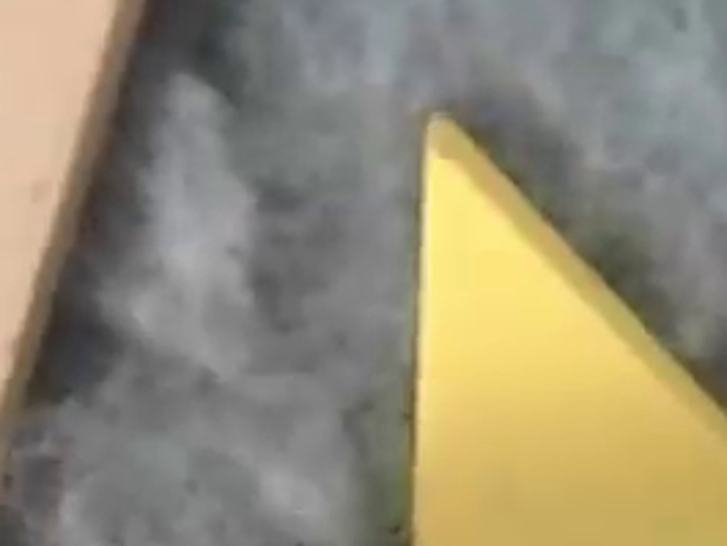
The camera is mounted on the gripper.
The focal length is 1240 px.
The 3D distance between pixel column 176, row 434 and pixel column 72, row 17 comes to 1.6 inches.
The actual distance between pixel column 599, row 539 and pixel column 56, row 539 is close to 2.1 inches.
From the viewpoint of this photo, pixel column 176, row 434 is 4.5 inches away.
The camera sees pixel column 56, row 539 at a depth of 4.8 inches.
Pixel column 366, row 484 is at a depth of 4.6 inches.
